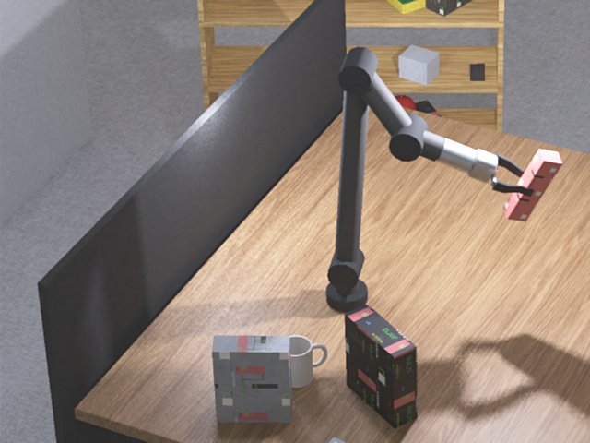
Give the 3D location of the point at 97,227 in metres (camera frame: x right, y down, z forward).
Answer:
(-0.420, 0.013, 5.249)

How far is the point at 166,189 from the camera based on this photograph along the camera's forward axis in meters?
5.477

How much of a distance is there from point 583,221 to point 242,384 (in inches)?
41.16

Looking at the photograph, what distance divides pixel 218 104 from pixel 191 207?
241mm

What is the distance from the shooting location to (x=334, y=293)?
18.079ft

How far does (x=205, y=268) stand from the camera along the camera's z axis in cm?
566.5

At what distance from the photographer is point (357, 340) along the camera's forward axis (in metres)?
5.184

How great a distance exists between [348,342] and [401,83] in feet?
5.095

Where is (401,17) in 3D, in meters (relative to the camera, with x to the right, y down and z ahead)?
(0.281, -0.536, 6.516)

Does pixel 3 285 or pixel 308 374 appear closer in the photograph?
pixel 308 374

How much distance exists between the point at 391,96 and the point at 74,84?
207.0 cm

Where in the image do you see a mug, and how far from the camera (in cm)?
[303, 360], 526.6 cm

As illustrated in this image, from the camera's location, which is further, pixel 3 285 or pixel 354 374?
pixel 3 285

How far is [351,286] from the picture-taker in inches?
215.44

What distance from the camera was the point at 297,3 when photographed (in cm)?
659.7

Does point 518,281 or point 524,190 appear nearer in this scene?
point 524,190

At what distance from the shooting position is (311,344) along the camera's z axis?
17.335 feet

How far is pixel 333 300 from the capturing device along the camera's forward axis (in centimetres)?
550.3
